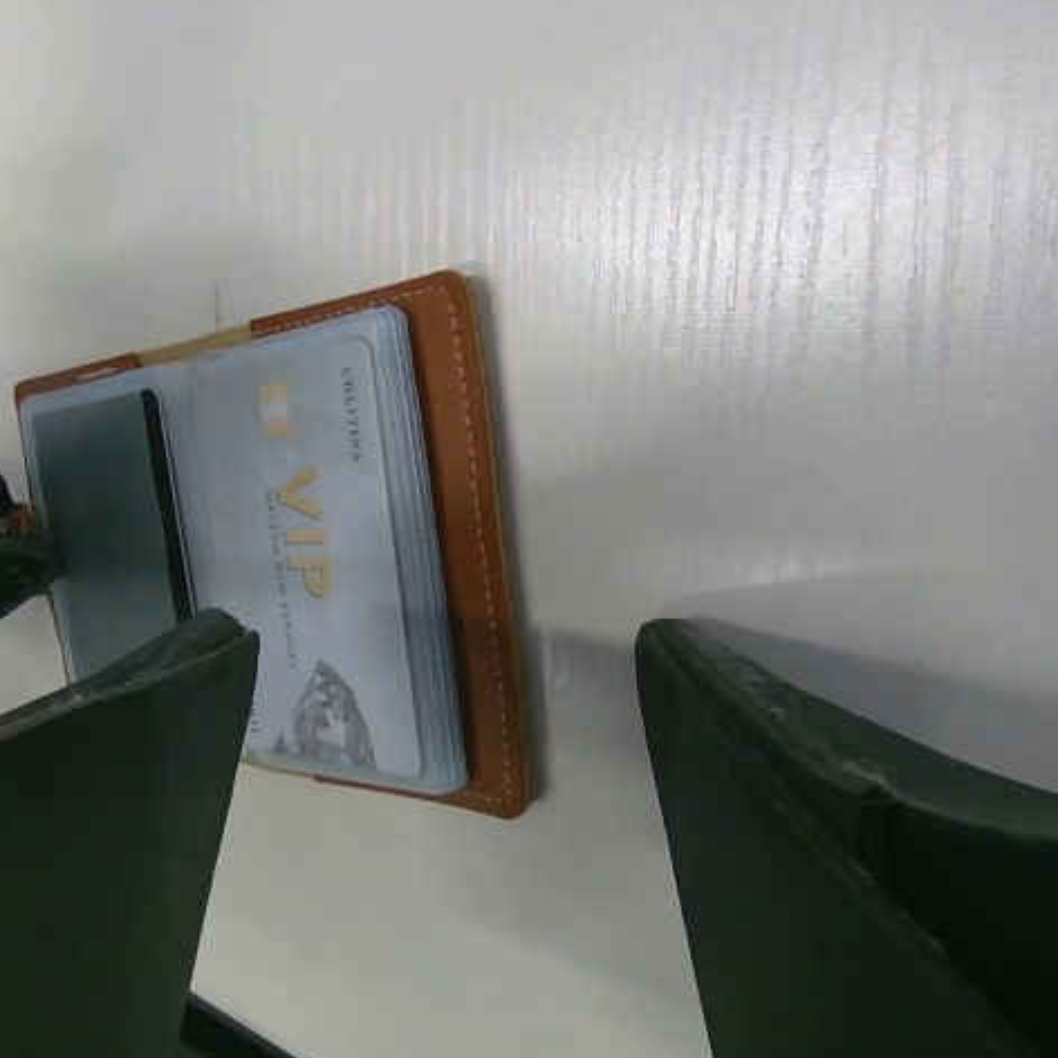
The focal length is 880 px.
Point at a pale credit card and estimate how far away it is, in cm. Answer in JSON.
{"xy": [290, 429], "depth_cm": 17.3}
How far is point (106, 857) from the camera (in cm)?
8.8
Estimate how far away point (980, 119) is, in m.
0.12
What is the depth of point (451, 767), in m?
0.16
